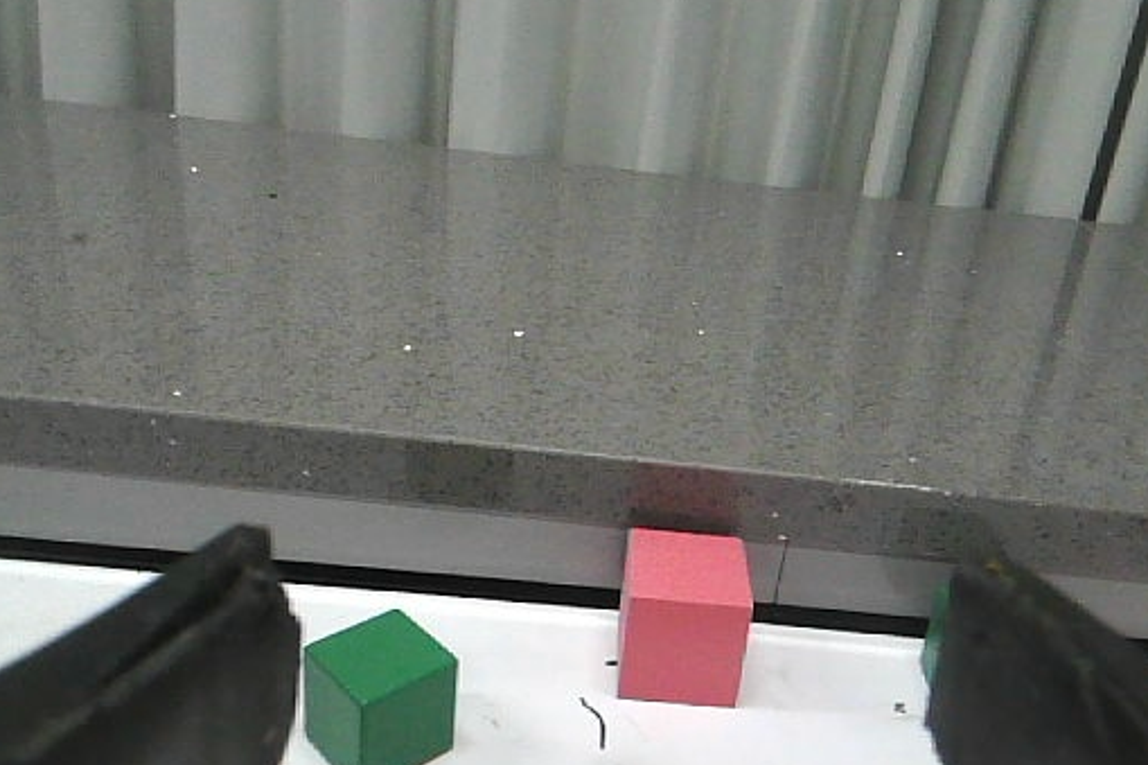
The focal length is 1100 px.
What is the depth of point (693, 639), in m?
0.527
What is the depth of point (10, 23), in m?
1.132
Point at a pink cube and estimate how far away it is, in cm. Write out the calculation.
Location: (686, 610)
Edges: (678, 700), (693, 536)
Apparent size = √((693 - 678)² + (700 - 536)²) = 165 px
True size ≈ 8.0 cm
Depth = focal length × true size / apparent size = 1100 × 8.0 / 165 = 53.3 cm
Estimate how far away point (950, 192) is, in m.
1.183
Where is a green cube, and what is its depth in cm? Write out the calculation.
Location: (380, 682)
Edges: (306, 734), (456, 660)
Apparent size = √((456 - 306)² + (734 - 660)²) = 167 px
True size ≈ 7.5 cm
Depth = focal length × true size / apparent size = 1100 × 7.5 / 167 = 49.4 cm
